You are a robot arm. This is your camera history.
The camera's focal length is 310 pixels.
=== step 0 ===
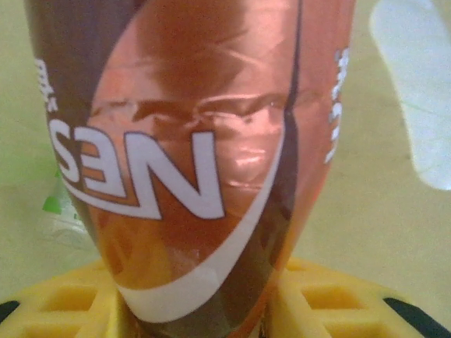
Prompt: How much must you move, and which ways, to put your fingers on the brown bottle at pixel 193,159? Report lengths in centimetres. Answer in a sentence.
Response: To bring the fingertips to the brown bottle at pixel 193,159, the gripper must move 0.1 centimeters left, 5.0 centimeters up and 2.5 centimeters back.

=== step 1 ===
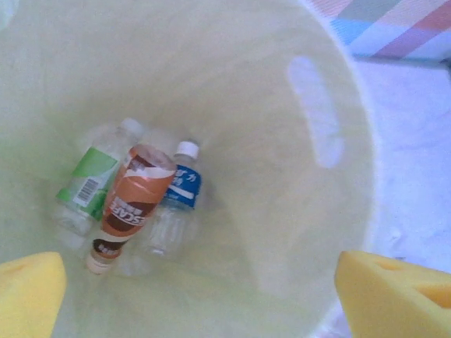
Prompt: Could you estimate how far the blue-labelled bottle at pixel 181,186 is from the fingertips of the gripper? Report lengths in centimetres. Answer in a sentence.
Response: Right now, the blue-labelled bottle at pixel 181,186 is 29.7 centimeters from the gripper tips.

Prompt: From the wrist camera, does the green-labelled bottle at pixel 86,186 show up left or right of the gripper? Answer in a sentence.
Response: The green-labelled bottle at pixel 86,186 lies to the gripper's left.

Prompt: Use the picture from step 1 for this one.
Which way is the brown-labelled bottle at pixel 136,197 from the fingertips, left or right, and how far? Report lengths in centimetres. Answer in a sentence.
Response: Laterally, the brown-labelled bottle at pixel 136,197 lies away from the gripper tips by 6.5 centimeters left.

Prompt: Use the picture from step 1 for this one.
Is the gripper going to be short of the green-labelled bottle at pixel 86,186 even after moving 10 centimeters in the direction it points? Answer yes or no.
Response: yes

